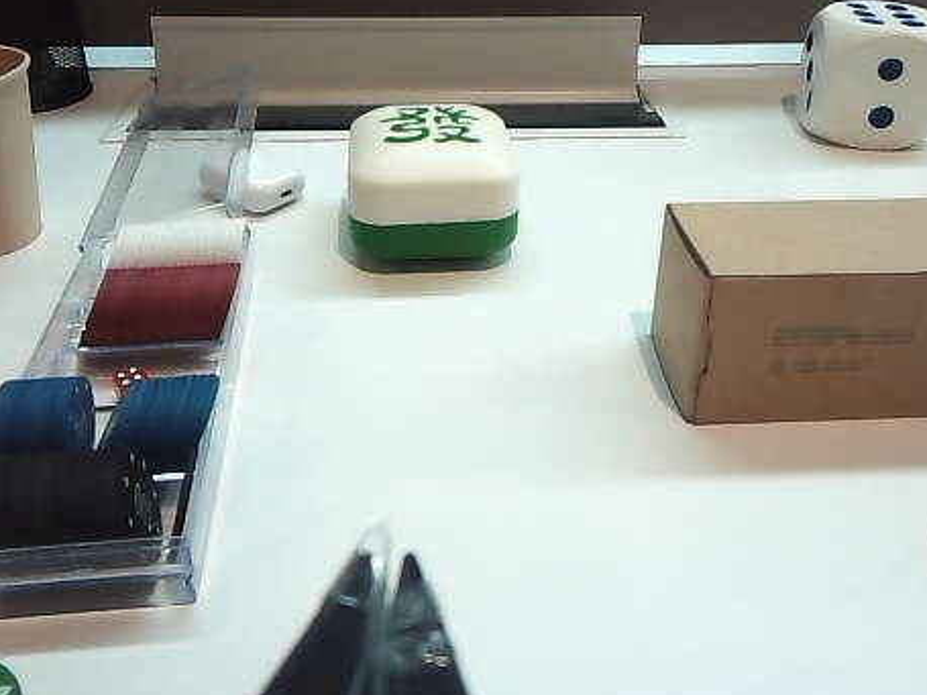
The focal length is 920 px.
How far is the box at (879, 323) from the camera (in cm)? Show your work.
Real span ≈ 9.0 cm
Edges: (877, 200), (881, 418)
Span in pixels = √((881 − 877)² + (418 − 200)²) = 218 px
Distance from the camera = focal length × real span / span in pixels = 920 × 9.0 / 218 = 38.0 cm
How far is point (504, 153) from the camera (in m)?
0.462
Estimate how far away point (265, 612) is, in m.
0.286
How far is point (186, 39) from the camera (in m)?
0.697
